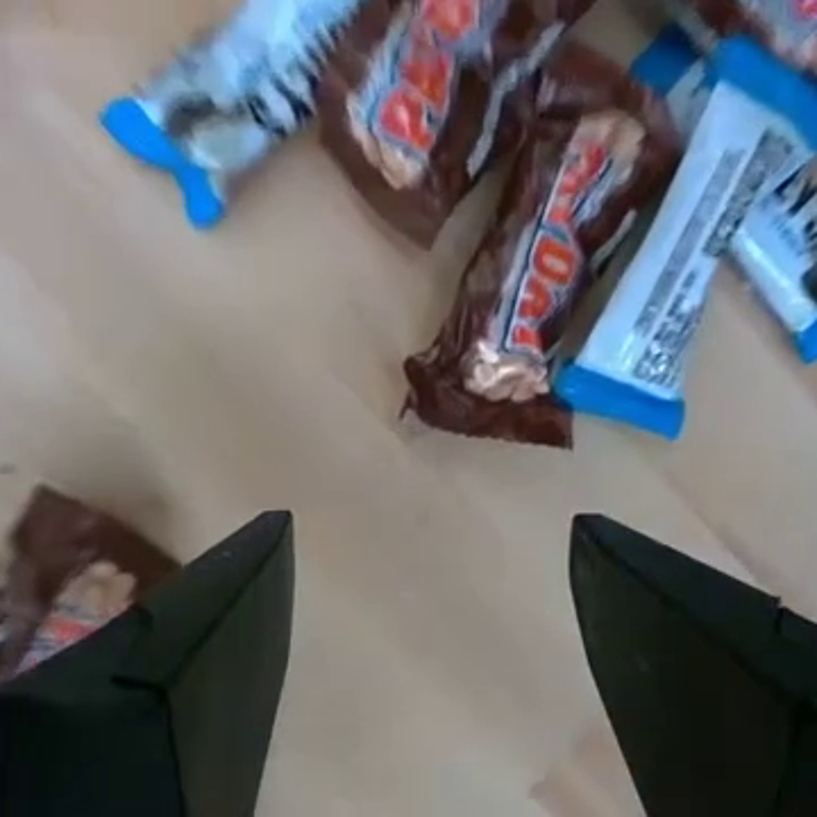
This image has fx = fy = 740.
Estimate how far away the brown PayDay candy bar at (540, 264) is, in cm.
17.7
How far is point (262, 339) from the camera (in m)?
0.179
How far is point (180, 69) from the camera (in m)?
0.159
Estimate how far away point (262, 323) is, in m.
0.179
